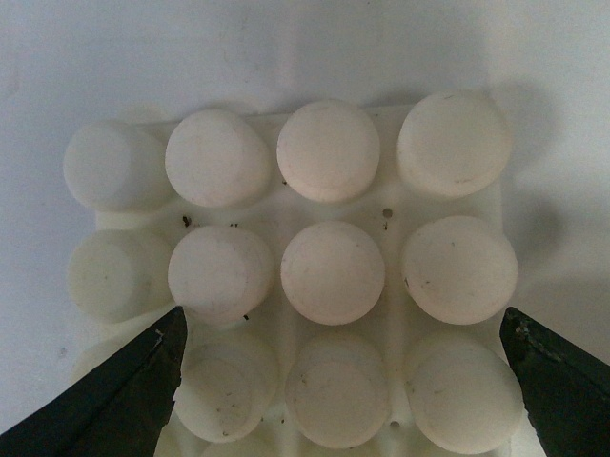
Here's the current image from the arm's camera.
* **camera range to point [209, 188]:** 98mm.
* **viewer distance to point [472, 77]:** 120mm.
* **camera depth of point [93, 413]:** 63mm.
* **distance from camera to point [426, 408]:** 88mm.
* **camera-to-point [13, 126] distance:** 143mm.
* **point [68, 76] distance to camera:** 141mm.
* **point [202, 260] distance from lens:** 96mm.
